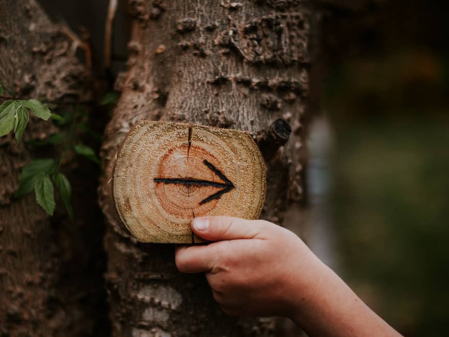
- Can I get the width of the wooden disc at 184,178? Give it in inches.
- Approx. 5.1 inches
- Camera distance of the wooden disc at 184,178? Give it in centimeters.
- Approx. 44.1 centimeters
